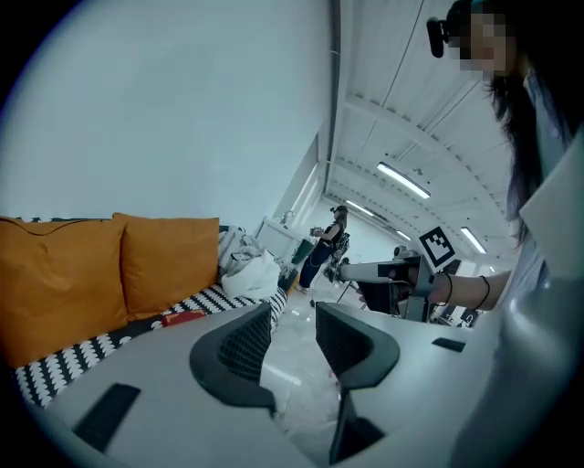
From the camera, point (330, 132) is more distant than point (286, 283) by 115.4 cm.
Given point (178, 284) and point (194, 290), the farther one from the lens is point (194, 290).
